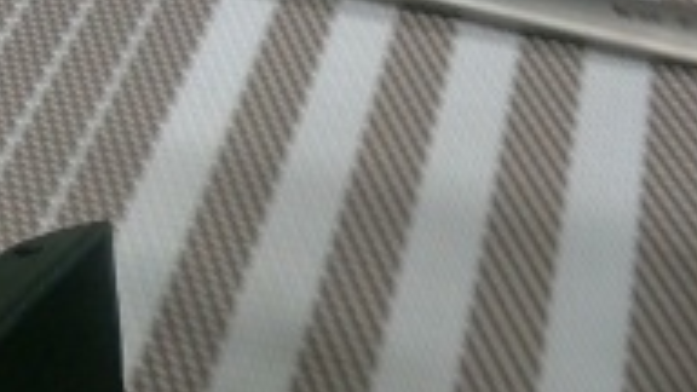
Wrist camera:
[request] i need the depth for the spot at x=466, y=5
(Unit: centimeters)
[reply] I'd estimate 14.1 cm.
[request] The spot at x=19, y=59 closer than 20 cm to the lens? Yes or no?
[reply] yes
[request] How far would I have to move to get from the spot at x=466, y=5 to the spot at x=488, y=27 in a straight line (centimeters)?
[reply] About 0.6 cm.
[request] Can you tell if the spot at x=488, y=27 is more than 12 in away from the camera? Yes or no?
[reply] no
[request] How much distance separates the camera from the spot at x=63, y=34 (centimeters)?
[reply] Somewhere near 14.9 cm.
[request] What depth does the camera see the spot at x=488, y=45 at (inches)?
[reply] 5.5 in.
